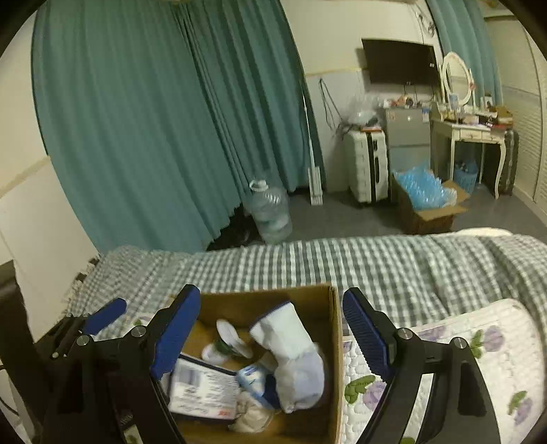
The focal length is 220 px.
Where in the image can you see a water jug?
(271,212)

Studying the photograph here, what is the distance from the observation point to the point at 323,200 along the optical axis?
6.617 ft

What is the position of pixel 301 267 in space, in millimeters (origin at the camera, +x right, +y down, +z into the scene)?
(53, 87, 407)

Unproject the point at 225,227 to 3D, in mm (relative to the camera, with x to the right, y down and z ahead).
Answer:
(-433, 44, 1903)

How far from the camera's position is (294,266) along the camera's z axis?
41.3 centimetres

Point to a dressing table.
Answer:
[469, 132]

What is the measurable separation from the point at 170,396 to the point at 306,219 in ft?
5.705

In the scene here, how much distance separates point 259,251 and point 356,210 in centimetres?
146.5

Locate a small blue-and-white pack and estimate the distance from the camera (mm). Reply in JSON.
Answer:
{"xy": [253, 378], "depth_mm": 214}

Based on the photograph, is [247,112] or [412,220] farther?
[247,112]

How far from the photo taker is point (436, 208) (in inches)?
43.93

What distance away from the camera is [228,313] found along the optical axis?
0.280 m

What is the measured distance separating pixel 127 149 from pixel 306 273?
3.627ft

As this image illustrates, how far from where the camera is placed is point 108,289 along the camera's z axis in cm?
44.2

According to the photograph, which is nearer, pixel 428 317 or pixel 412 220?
pixel 428 317

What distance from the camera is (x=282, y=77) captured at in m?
1.618

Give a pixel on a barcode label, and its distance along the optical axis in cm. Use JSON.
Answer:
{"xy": [202, 387], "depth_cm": 18.3}

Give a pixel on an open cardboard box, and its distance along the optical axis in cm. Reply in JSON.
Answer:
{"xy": [337, 344], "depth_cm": 17.4}

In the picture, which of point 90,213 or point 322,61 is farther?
point 322,61

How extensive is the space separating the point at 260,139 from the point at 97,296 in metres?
1.882

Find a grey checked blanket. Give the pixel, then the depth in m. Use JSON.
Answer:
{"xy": [395, 264], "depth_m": 0.338}

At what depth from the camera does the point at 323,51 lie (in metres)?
1.396

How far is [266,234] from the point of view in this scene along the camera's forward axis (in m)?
1.631
